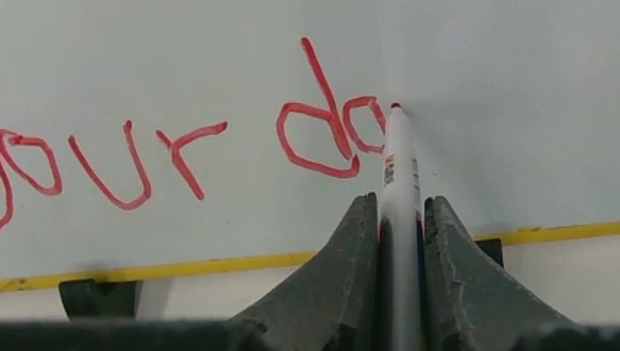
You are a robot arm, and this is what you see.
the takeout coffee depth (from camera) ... not found
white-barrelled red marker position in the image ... column 397, row 168
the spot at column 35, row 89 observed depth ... 0.232 metres
